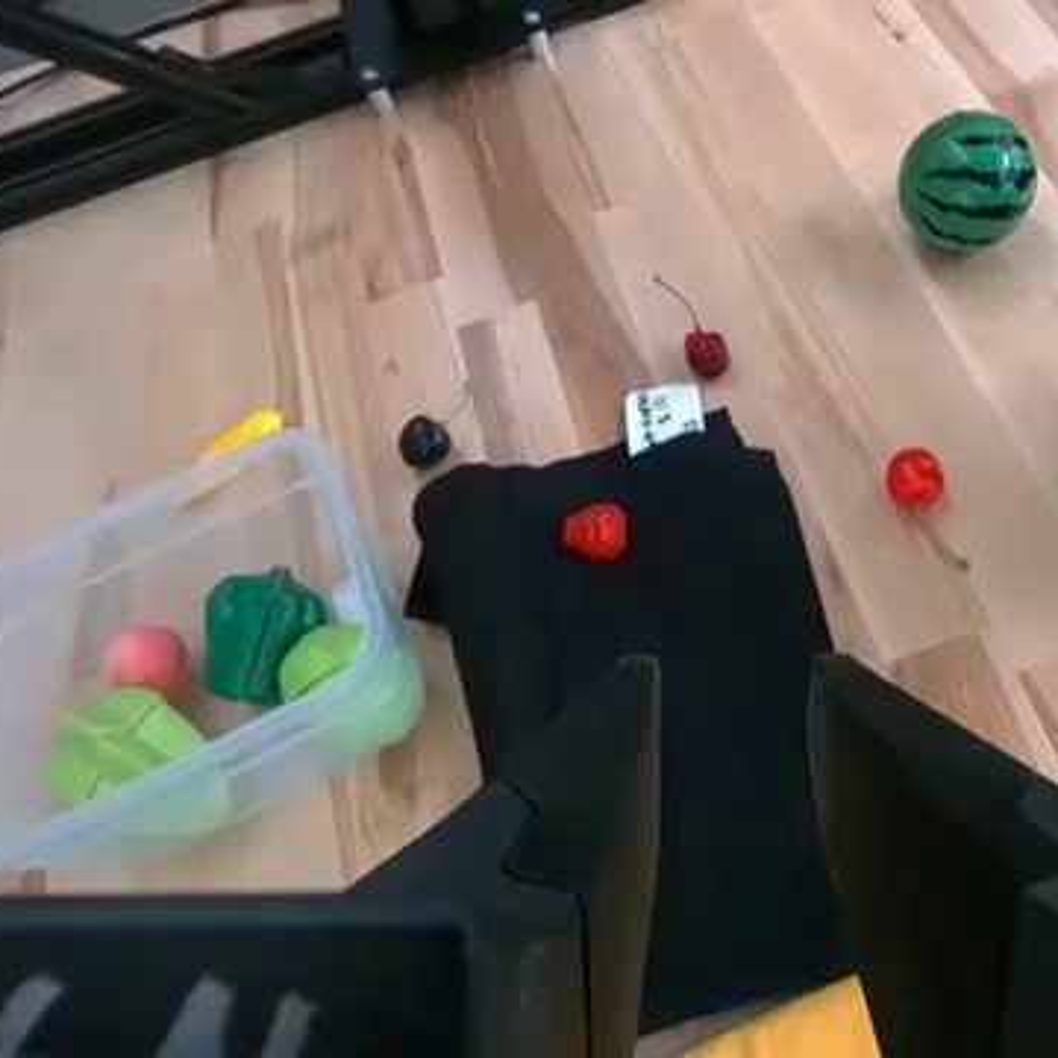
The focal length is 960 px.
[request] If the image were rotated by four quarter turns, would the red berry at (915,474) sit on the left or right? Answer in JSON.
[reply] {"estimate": "right"}
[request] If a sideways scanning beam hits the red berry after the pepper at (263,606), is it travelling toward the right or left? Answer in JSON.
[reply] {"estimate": "right"}
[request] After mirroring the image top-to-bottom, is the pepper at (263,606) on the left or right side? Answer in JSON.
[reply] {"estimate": "left"}
